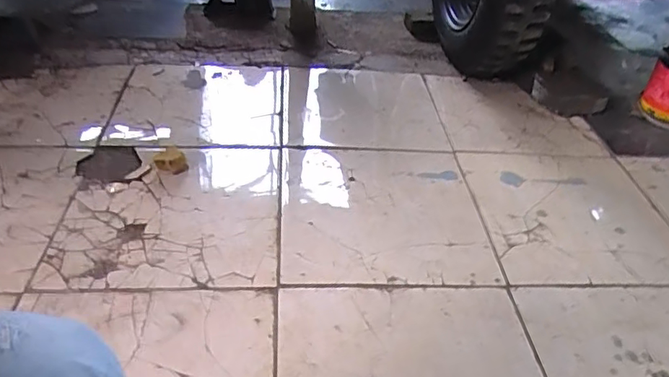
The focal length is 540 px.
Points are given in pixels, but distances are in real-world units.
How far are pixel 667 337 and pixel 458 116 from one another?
2.316 ft

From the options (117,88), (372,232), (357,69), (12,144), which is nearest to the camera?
(372,232)

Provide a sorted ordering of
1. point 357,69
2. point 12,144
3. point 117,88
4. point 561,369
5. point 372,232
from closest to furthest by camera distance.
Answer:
point 561,369, point 372,232, point 12,144, point 117,88, point 357,69

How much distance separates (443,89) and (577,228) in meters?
0.599

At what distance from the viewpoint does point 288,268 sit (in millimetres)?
934

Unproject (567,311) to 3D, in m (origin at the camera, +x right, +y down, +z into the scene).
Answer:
(0.397, 0.209, 0.922)

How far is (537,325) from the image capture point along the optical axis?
2.947ft

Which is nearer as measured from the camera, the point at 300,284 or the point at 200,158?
the point at 300,284

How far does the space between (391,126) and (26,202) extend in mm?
813

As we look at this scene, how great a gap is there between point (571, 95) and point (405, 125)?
0.461m

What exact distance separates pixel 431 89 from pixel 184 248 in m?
0.879

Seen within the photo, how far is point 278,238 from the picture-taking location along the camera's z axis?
38.97 inches

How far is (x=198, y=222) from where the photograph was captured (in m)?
1.017

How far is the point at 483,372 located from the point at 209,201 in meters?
0.585

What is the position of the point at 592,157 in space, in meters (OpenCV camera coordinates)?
(0.615, -0.075, 1.274)

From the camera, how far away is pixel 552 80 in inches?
57.26

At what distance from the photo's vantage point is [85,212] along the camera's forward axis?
0.994 m

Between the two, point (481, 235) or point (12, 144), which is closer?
point (481, 235)

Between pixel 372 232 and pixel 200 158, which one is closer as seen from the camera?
pixel 372 232

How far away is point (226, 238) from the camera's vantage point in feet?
3.225

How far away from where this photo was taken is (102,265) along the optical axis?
91.6cm

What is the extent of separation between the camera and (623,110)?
1436 mm

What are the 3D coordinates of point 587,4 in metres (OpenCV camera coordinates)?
(0.964, -0.700, 2.017)
